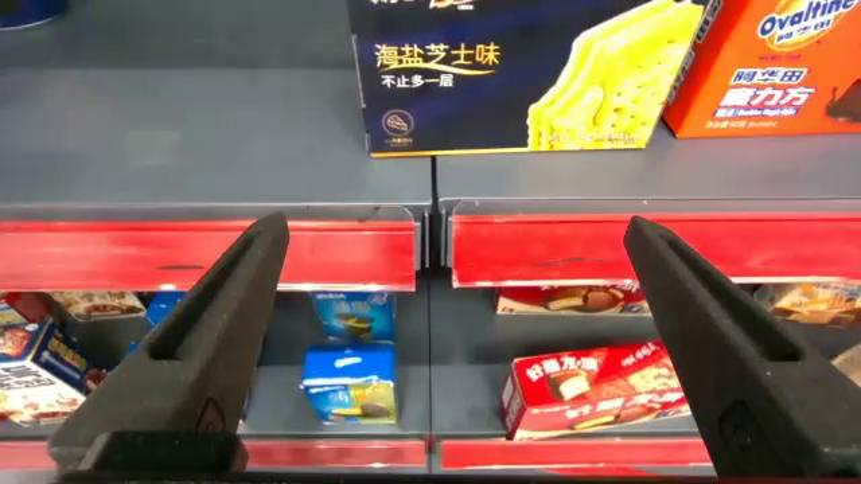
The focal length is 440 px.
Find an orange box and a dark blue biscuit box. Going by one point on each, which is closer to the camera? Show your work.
Orange box: pixel (770, 74), depth ≈ 23.4 cm
Dark blue biscuit box: pixel (347, 377), depth ≈ 46.8 cm
Compare the depths: 23.4 < 46.8
Answer: orange box
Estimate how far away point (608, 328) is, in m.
0.622
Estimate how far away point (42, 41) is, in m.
0.349
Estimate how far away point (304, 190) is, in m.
0.242
